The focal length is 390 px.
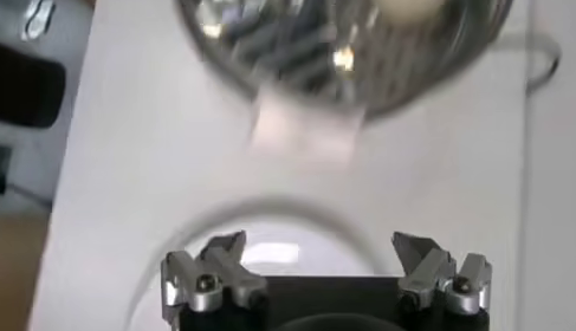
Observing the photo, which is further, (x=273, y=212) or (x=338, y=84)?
(x=273, y=212)

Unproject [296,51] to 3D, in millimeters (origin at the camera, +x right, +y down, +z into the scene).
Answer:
(8, -104, 348)

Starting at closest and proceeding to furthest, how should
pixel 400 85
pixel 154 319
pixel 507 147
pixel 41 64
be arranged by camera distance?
pixel 400 85 < pixel 154 319 < pixel 507 147 < pixel 41 64

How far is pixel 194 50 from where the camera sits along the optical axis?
487 millimetres

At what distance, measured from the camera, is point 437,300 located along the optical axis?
155 millimetres

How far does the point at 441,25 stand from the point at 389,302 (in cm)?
26.7

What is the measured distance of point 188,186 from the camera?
1.557 feet

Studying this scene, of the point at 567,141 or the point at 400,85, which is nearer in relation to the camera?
the point at 400,85

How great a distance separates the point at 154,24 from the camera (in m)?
0.48

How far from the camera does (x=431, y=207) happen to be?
1.659 ft

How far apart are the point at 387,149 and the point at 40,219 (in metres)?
1.10

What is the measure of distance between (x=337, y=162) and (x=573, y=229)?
0.35 meters

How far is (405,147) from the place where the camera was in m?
0.51

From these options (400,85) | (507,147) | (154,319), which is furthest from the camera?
(507,147)

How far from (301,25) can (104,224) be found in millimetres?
319

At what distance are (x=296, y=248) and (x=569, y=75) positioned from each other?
46.9cm

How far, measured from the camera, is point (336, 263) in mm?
472

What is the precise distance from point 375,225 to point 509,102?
261mm

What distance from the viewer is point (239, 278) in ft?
0.52

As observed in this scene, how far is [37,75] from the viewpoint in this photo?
0.91 metres

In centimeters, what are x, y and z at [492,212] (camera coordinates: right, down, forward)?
(27.7, 6.3, 51.4)

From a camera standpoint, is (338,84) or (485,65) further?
(485,65)

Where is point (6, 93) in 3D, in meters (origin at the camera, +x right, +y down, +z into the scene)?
(-0.603, -0.154, 0.841)
